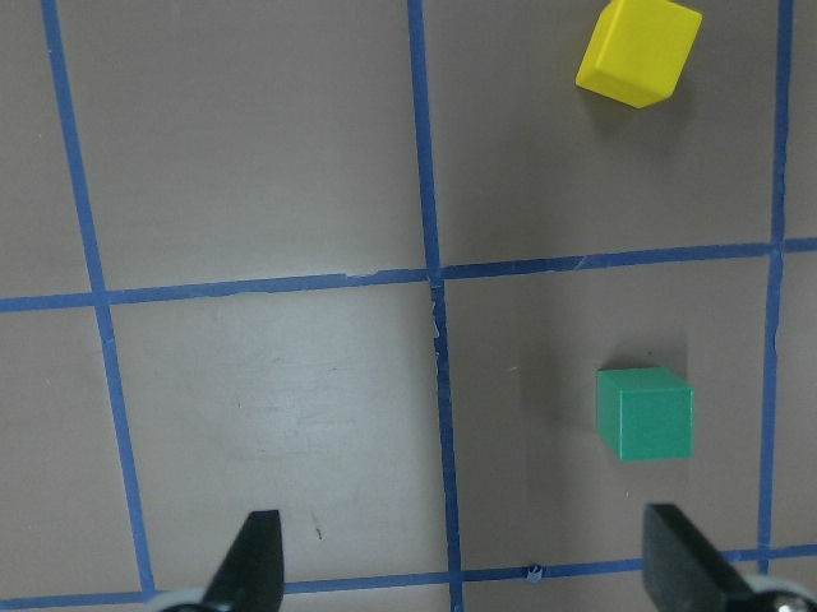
From fingertips to the green block, what's the distance?
I'd put it at 26.3 centimeters.
